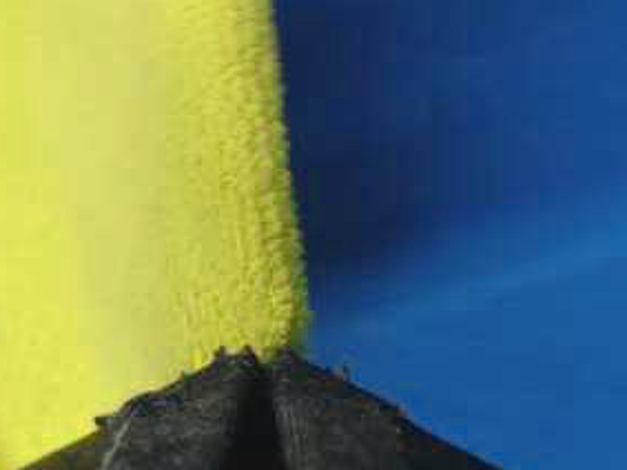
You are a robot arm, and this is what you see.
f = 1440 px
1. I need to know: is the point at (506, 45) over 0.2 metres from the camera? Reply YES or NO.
YES.
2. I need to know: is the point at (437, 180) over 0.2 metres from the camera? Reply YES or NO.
YES.
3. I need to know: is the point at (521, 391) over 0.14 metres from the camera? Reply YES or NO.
YES.
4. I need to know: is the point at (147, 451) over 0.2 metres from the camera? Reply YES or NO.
NO.
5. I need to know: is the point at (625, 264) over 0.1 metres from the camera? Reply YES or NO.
YES.
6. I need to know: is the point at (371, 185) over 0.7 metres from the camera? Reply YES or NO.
NO.
